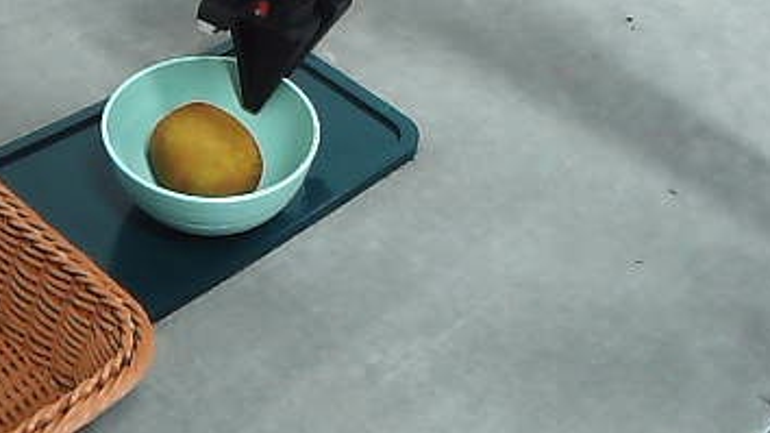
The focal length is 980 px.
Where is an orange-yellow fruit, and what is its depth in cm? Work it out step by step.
Position in the image: (207, 151)
Edge pixels: (148, 150), (259, 150)
Span in pixels = 259 - 148 = 111 px
Physical span: about 6.4 cm
Depth = focal length * physical span / span in pixels = 980 * 6.4 / 111 = 56.5 cm
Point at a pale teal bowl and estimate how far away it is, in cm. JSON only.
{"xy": [283, 166], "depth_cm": 57.6}
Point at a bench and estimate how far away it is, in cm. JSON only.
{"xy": [610, 112], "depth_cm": 68.3}
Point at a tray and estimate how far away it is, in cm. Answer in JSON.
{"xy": [359, 120], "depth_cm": 65.0}
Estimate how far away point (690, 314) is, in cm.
55.4
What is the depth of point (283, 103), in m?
0.584
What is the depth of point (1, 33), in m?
0.695
